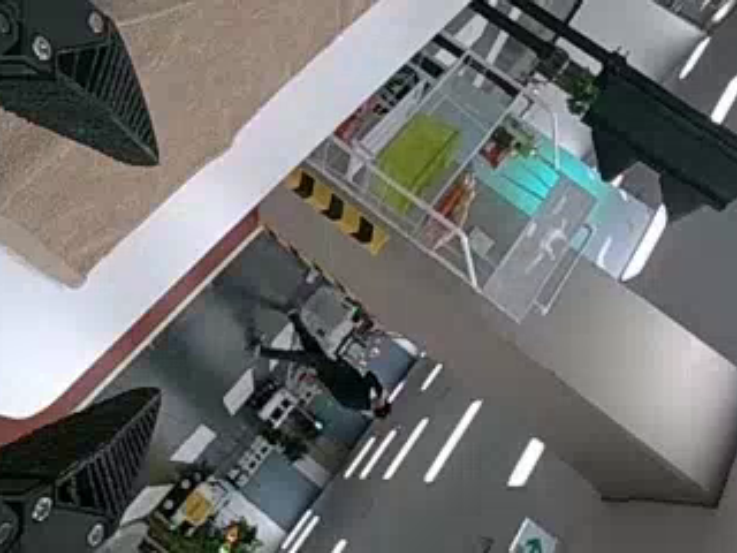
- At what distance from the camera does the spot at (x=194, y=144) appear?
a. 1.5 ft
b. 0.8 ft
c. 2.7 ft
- a
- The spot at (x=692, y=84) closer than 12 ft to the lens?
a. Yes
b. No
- b
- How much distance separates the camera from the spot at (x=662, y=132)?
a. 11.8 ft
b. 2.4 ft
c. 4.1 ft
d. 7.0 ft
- d
